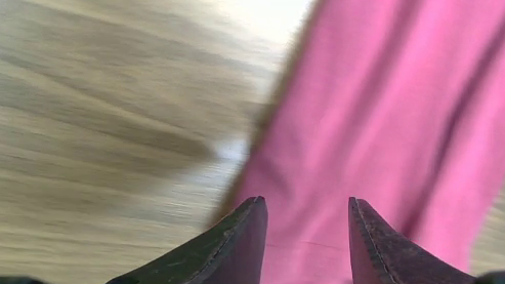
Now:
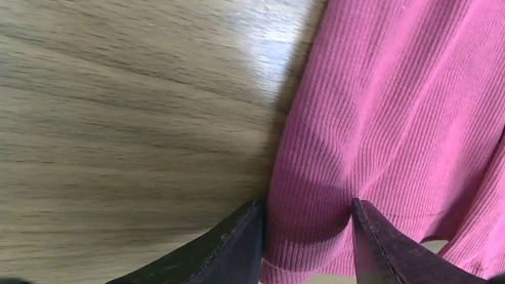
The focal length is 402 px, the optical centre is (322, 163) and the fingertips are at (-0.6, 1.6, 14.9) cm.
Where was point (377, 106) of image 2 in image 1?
[326, 155]
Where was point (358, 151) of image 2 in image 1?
[307, 190]
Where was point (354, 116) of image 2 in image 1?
[308, 160]
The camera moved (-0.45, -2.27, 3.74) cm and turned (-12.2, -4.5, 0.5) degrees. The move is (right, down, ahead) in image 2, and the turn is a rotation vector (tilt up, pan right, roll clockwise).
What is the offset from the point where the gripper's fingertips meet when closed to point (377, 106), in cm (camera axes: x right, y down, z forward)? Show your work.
Same point in image 1: (326, 155)
Lens distortion: small
Corrected for the turn = (326, 155) rotated by (12.2, 4.5, -0.5) degrees = (358, 67)
Shift in y = 67 - 106 = -39 px
Pixels from centre = 67 - 163 = -96 px
Depth = (focal length · move down - pixels from centre · move ahead) / shift = (402 · (-2.27) - (-96) · 3.74) / (-39) = (-912.54 - (-359.04)) / (-39) = -553.5 / (-39) = 14.2 cm
Right of the camera = (x - centre x) · depth / focal length = (377 - 322) · 14.2 / 402 = 1.9 cm
Down from the camera = (y - centre y) · depth / focal length = (106 - 163) · 14.2 / 402 = -2.0 cm
Offset = (right, down, depth) - fingertips = (1.9, -2.0, 14.2) - (-0.6, 1.6, 14.9) = (2.5, -3.6, -0.7) cm
Would the fingertips close on that exact spot? no
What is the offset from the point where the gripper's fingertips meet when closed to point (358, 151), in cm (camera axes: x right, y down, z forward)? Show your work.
Same point in image 1: (307, 190)
Lens distortion: small
Corrected for the turn = (307, 190) rotated by (12.2, 4.5, -0.5) degrees = (339, 104)
Shift in y = 104 - 151 = -47 px
Pixels from centre = 104 - 163 = -59 px
Depth = (focal length · move down - pixels from centre · move ahead) / shift = (402 · (-2.27) - (-59) · 3.74) / (-47) = (-912.54 - (-220.66)) / (-47) = -691.88 / (-47) = 14.7 cm
Right of the camera = (x - centre x) · depth / focal length = (358 - 322) · 14.7 / 402 = 1.3 cm
Down from the camera = (y - centre y) · depth / focal length = (151 - 163) · 14.7 / 402 = -0.4 cm
Offset = (right, down, depth) - fingertips = (1.3, -0.4, 14.7) - (-0.6, 1.6, 14.9) = (1.9, -2.0, -0.2) cm
Would the fingertips close on that exact spot? maybe
